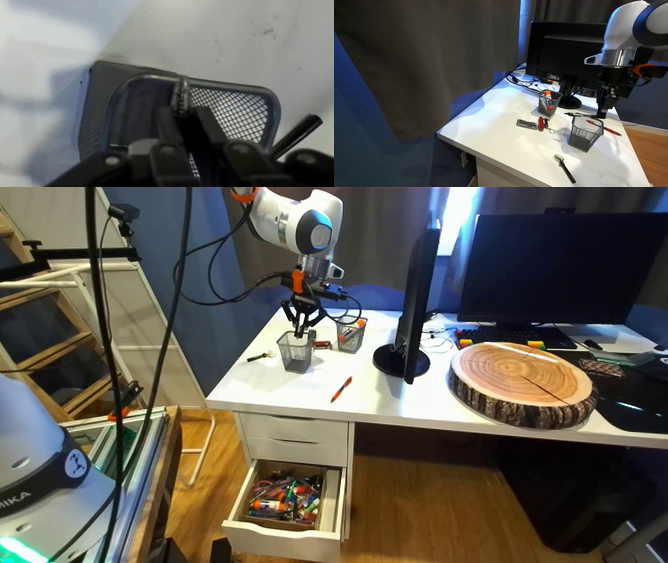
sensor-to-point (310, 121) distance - 15 in
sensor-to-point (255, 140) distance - 9 in
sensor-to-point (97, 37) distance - 11 in
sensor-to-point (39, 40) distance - 10 in
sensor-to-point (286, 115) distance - 15 in
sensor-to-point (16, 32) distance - 10 in
